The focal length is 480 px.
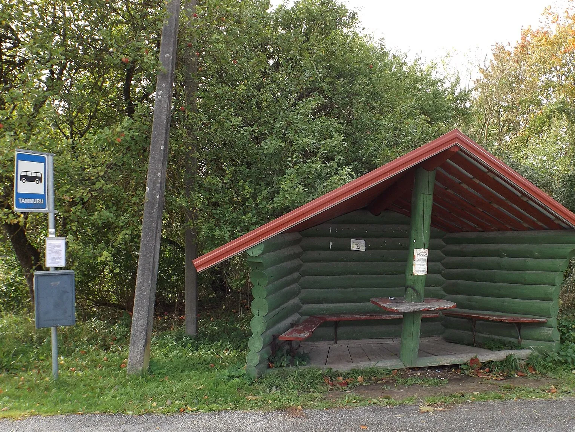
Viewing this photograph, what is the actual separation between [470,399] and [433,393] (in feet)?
1.41

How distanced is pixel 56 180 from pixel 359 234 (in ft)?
15.7

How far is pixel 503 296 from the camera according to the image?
7281 mm

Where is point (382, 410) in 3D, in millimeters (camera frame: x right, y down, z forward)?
(1023, 2103, 5085)

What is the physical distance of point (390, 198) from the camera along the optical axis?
7116 mm

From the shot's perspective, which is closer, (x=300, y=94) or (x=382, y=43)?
(x=300, y=94)

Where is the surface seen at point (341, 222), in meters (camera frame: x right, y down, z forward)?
(0.90, 0.11, 8.00)

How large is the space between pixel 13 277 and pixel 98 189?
175 inches

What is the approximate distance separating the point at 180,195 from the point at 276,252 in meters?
2.50

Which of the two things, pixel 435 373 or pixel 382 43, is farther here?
pixel 382 43

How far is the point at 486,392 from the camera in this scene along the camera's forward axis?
564 cm

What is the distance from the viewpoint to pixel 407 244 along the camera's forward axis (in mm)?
8244

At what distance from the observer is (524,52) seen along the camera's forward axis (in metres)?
27.8

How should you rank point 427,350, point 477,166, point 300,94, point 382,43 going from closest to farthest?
1. point 477,166
2. point 427,350
3. point 300,94
4. point 382,43

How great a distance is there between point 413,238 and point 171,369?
3.79 meters

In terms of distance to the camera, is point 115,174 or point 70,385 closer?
point 70,385

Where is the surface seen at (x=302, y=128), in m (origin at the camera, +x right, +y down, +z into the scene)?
(0.28, -1.57, 8.60)

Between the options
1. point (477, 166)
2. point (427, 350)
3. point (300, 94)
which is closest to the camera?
point (477, 166)

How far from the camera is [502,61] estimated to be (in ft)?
88.1

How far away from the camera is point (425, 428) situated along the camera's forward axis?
4567 mm

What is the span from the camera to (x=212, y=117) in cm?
824

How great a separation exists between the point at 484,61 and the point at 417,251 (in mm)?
24708

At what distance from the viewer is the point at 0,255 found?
1010 cm
